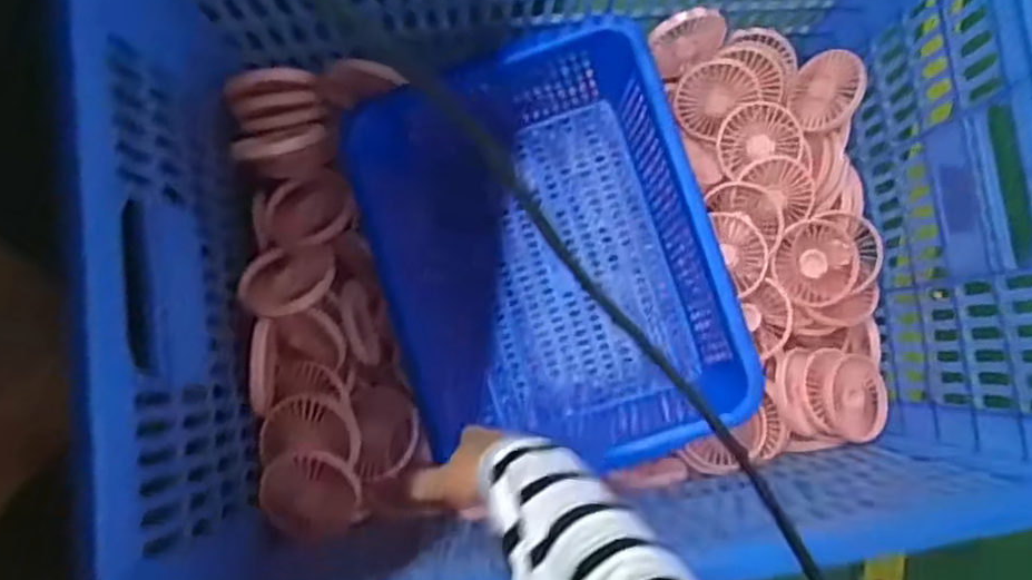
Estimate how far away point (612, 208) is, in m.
0.67
